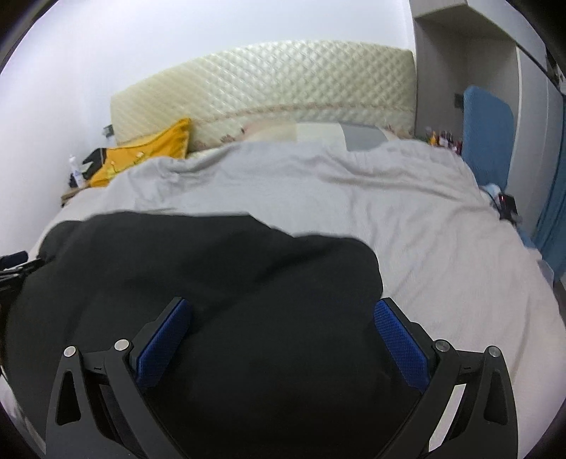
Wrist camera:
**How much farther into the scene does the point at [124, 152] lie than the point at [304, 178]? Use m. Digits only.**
0.372

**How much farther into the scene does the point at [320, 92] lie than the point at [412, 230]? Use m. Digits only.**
0.486

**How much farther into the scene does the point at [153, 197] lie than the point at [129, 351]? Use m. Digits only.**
0.441

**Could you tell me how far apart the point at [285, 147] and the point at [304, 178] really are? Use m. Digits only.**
0.153

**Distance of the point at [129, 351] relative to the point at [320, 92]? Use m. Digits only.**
1.046

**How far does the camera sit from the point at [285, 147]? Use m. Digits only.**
0.590

